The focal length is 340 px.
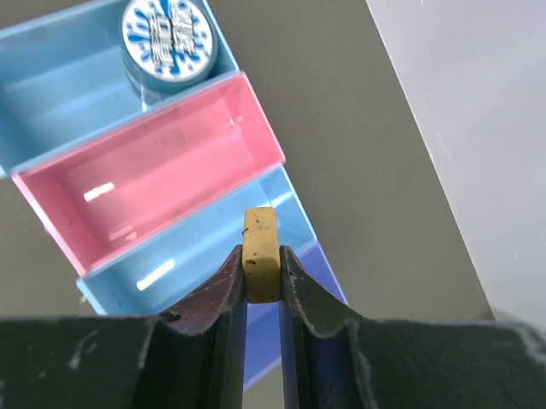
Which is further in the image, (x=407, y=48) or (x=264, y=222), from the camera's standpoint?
(x=407, y=48)

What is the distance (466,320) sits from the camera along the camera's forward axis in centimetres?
47.3

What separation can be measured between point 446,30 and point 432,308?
1.104 ft

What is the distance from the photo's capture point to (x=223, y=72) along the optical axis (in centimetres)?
24.8

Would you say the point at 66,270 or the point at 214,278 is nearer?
the point at 214,278

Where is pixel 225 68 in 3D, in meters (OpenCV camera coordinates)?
(-0.035, -0.103, 0.247)

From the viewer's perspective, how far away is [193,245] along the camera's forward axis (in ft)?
1.030

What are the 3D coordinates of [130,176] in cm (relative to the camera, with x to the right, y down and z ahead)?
(-12.3, -2.6, 28.8)

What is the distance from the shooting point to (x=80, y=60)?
0.264m

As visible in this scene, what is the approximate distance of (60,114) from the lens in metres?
0.262

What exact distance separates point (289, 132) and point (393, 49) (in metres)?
0.158

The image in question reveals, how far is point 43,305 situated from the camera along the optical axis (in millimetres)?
275

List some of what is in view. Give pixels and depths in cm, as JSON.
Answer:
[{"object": "blue tape roll", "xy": [166, 38], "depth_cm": 22.3}, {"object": "tan eraser", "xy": [259, 246], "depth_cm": 12.9}]

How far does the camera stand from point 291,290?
0.306ft

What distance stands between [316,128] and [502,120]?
0.588 ft

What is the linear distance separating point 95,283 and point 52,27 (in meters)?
0.171

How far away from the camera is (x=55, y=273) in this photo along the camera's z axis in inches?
10.87

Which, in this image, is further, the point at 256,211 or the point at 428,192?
the point at 428,192
